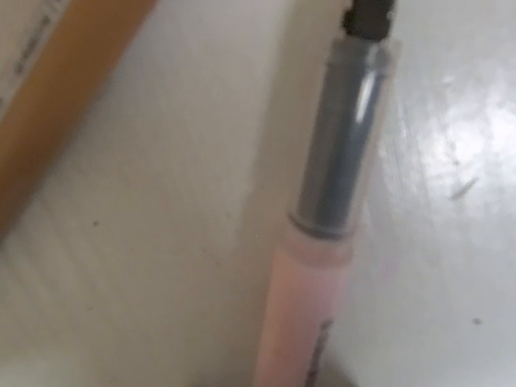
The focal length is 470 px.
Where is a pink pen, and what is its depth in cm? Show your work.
Pixel: (312, 255)
Opposite edges: (285, 228), (352, 244)
Size in the image = √((352 − 285)² + (244 − 228)²) = 69 px
Physical size ≈ 1.1 cm
Depth = focal length × physical size / size in the image = 470 × 1.1 / 69 = 7.5 cm
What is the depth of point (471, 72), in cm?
6.5
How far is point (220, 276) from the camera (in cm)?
8.1
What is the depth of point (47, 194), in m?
0.07
